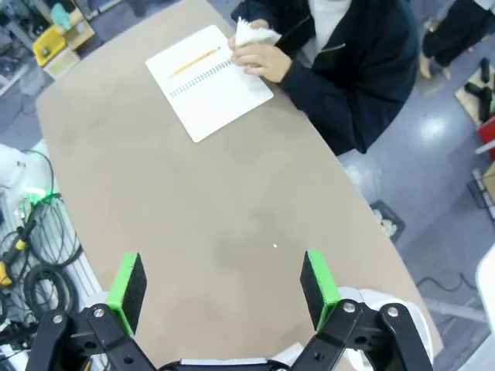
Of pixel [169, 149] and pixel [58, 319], pixel [169, 149] is lower.
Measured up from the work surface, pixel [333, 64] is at 4.5 cm.
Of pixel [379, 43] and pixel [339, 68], pixel [379, 43] is higher.
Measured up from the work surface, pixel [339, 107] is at 3.9 cm.
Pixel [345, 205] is 0.0 cm above the work surface.
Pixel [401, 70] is 15.2 cm above the work surface.
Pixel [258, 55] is 11.6 cm above the work surface.
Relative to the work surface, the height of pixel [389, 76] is 13.3 cm.
